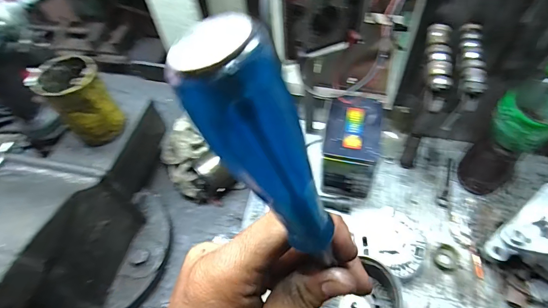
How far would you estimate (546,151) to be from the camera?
62.3cm

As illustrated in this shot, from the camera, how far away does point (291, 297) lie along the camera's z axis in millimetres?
181

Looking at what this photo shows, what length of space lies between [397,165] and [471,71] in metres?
0.265

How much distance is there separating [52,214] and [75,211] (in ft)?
0.139

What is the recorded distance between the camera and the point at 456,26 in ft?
1.473

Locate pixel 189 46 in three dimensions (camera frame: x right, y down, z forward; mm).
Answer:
(-198, -256, 854)

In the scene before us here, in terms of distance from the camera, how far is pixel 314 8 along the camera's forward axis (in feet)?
1.359

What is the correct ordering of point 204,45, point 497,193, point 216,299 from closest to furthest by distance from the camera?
point 216,299
point 497,193
point 204,45

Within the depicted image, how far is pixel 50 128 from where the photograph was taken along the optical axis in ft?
1.906

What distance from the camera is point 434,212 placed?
0.580m

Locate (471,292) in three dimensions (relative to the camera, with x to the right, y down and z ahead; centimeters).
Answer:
(30.3, 21.2, 51.1)

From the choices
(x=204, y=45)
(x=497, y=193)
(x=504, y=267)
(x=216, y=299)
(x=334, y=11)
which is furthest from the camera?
(x=204, y=45)

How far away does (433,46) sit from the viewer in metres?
0.430

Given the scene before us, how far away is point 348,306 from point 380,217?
23.0 cm

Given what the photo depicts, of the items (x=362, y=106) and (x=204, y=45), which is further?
(x=204, y=45)

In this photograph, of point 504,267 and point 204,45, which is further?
point 204,45

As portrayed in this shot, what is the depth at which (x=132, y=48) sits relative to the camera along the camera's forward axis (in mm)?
1183

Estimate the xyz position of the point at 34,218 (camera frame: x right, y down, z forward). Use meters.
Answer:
(-0.247, 0.067, 0.388)

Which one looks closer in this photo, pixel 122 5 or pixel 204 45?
pixel 204 45

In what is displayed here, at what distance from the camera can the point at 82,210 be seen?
0.457 metres

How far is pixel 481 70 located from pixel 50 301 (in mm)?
571

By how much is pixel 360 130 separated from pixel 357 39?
0.147m

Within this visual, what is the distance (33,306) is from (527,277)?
0.634 metres
